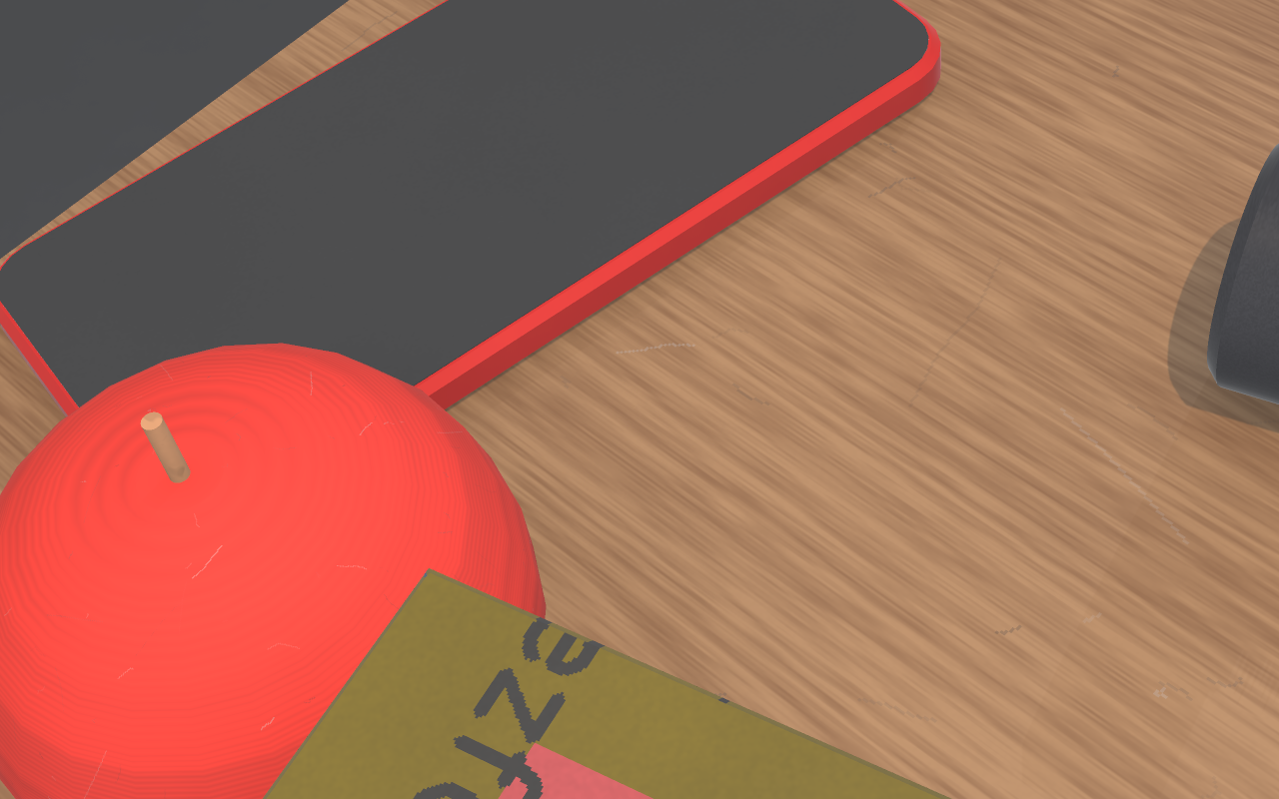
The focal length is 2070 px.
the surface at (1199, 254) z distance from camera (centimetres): 32
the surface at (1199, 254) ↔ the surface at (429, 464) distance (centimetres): 14
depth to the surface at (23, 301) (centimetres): 34
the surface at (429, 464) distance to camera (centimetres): 25
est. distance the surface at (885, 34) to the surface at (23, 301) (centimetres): 15
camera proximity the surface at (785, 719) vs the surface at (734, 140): surface at (785, 719)
